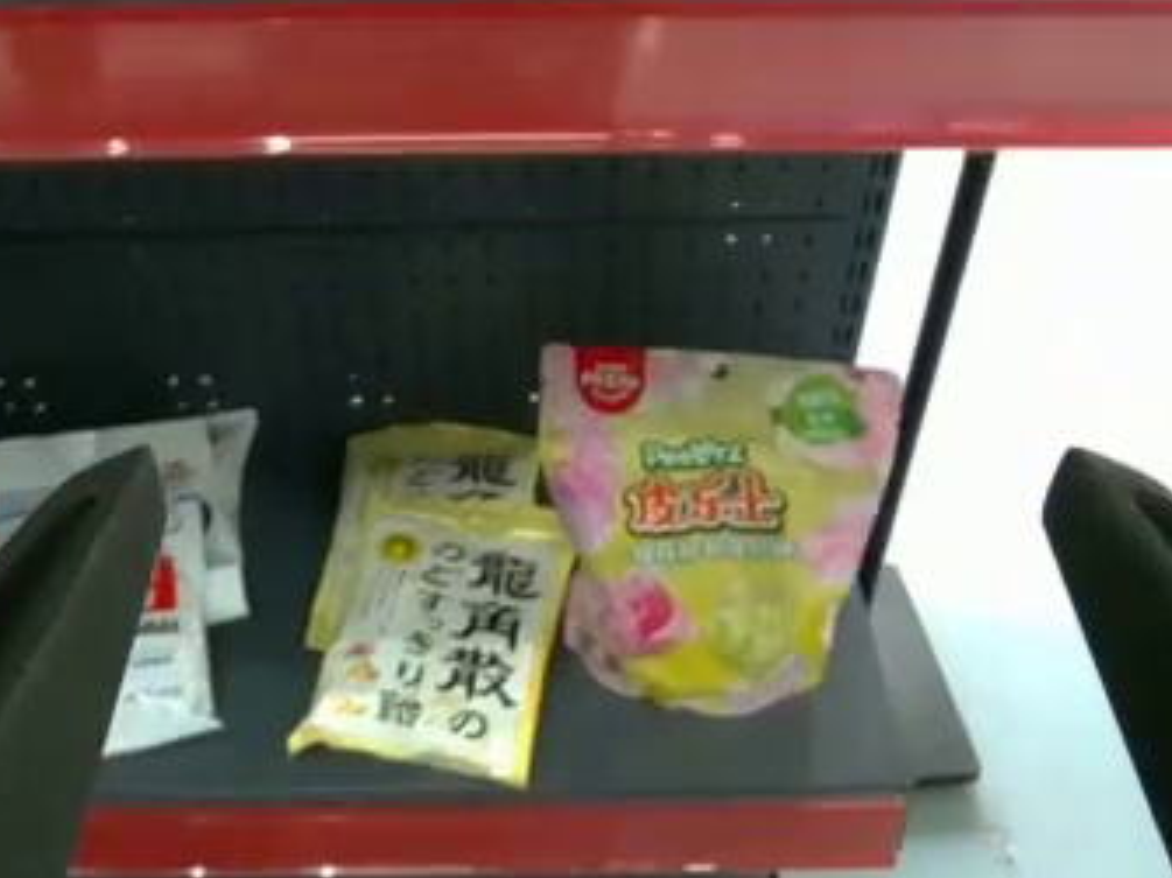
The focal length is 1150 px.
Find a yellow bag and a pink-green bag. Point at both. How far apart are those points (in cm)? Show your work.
Yellow bag: at (439, 599), depth: about 67.0 cm
Pink-green bag: at (718, 526), depth: about 57.4 cm
Offset across the image: about 15.2 cm
Depth offset = 67.0 - 57.4 = 9.6 cm
Straight-line distance = sqrt(offset across the image^2 + depth offset^2) = sqrt(15.2^2 + 9.6^2) = 18.0 cm
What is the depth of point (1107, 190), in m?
1.884
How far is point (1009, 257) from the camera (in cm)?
177.4
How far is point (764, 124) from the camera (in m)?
0.315
